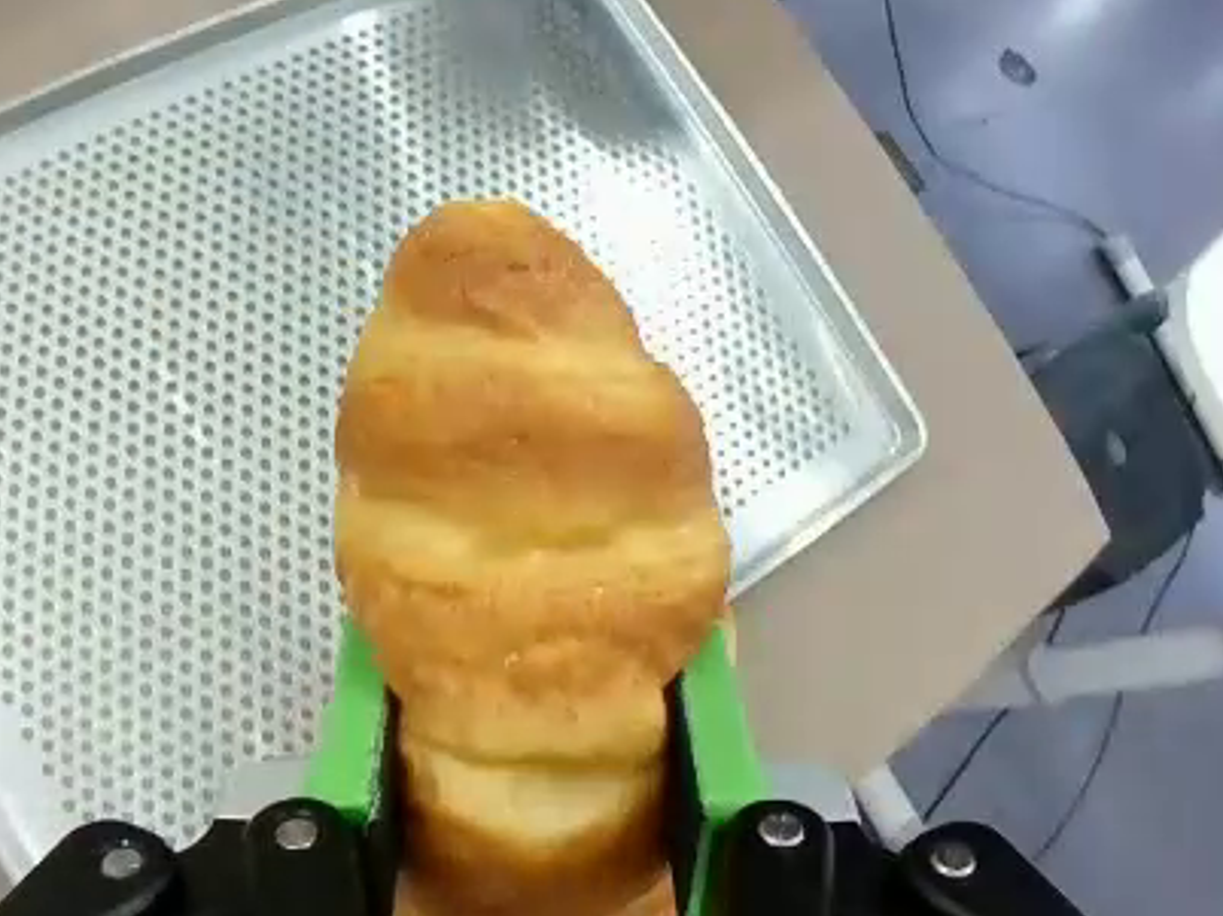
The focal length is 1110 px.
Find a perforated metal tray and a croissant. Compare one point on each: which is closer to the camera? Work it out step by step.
Perforated metal tray: pixel (59, 333), depth ≈ 38.3 cm
Croissant: pixel (533, 552), depth ≈ 12.3 cm
Compare the depths: 12.3 < 38.3
Answer: croissant
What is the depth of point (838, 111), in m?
0.524
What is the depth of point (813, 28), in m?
1.747
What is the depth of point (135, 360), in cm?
38.9
